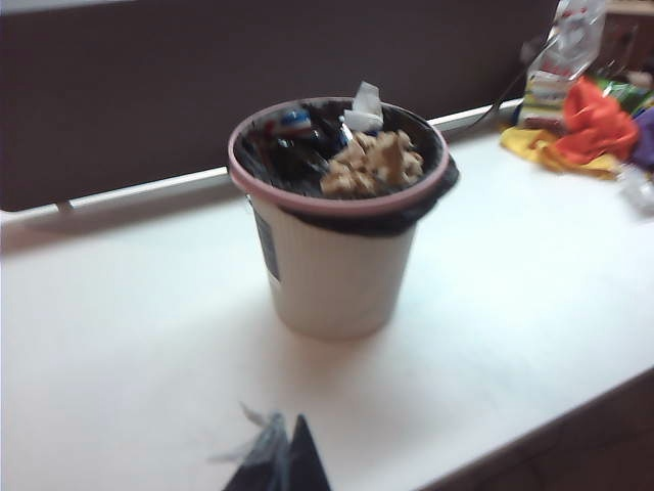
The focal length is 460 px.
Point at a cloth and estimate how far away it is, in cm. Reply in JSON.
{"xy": [534, 145], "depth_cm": 101.4}
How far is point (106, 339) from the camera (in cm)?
64.9
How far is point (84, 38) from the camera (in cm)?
69.4
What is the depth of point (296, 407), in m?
0.573
